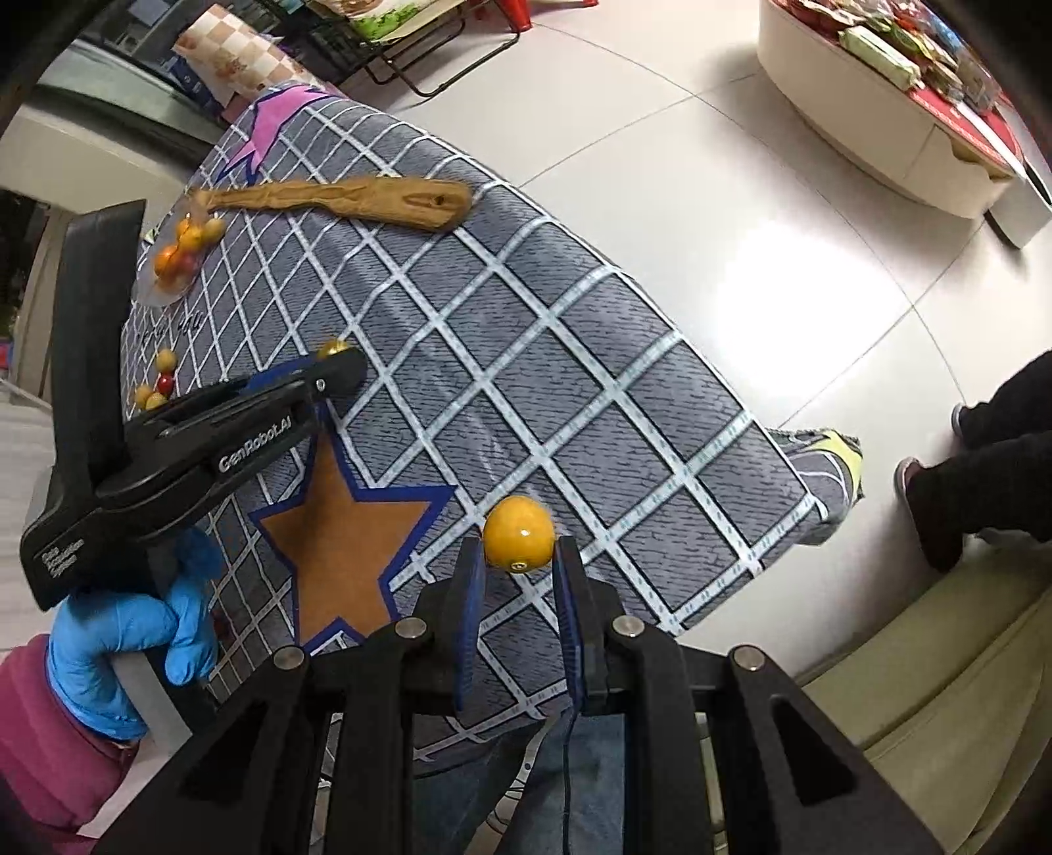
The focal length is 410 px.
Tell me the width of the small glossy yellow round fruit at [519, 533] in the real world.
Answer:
0.022 m.
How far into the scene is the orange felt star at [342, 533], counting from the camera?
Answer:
0.201 m.
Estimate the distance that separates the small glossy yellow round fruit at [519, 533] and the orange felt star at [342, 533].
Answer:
0.129 m.
